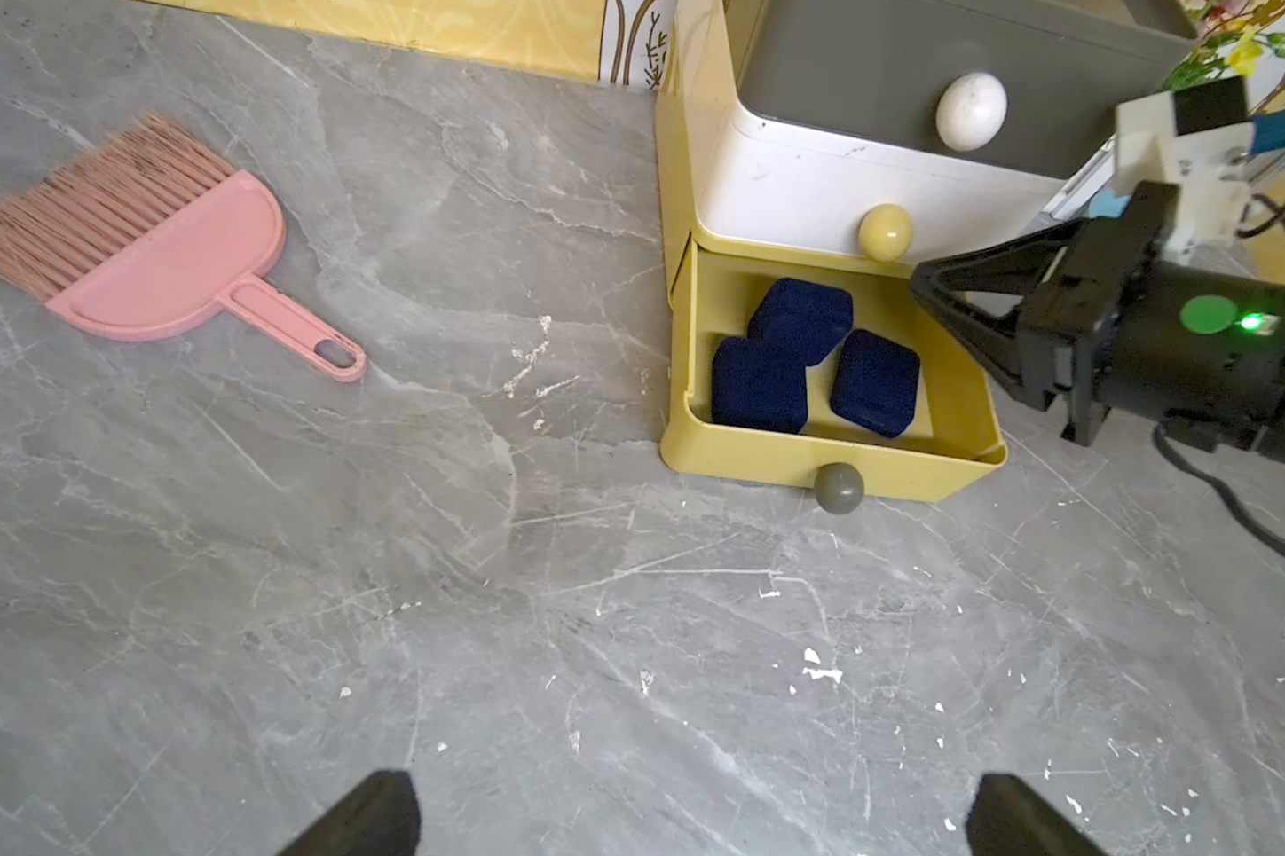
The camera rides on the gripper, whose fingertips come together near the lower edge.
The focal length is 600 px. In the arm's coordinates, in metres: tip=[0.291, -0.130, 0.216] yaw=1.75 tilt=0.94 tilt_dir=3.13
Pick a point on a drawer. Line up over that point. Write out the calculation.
Drawer: pixel (840, 456)
Going straight down, the gripper lands at: (568, 784)
Error right in the picture ≈ 0.139 m
Error up in the picture ≈ 0.159 m
Picture right, in the arm's axes = (cos(yaw), sin(yaw)) = (cos(1.75), sin(1.75)) = (-0.178, 0.984)
Picture up, in the arm's axes = (-sin(yaw), cos(yaw)) = (-0.984, -0.178)
Move = error right × picture right + error up × picture up = 0.139 × (-0.178, 0.984) + 0.159 × (-0.984, -0.178) = (-0.181, 0.108) m
Goal = tip + move = (0.291, -0.130) + (-0.181, 0.108) = (0.110, -0.022) m
Length of the move = √((-0.181)² + 0.108²) = 0.211 m
Lined up to begin with (within 0.02 m)? 0.211 ≥ 0.02, so no
